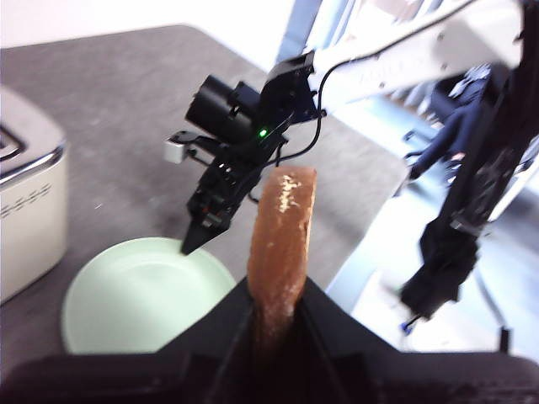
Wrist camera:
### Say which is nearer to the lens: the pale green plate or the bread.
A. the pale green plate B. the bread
B

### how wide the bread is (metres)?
0.015 m

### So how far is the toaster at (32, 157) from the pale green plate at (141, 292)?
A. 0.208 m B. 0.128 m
A

